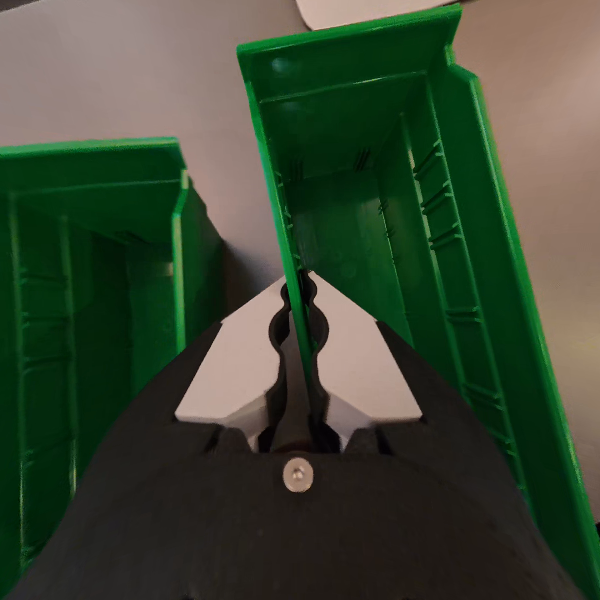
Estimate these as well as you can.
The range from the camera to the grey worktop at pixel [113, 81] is 21.9 centimetres.
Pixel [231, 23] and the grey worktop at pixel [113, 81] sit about 11.5 centimetres from each other.
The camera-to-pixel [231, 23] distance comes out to 22.3 centimetres.
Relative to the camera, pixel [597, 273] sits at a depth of 21.3 centimetres.
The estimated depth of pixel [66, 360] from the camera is 15.4 centimetres.
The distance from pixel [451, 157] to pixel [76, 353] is 25.1 centimetres.
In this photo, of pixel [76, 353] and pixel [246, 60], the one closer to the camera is pixel [246, 60].
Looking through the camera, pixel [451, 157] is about 13.7 centimetres away.
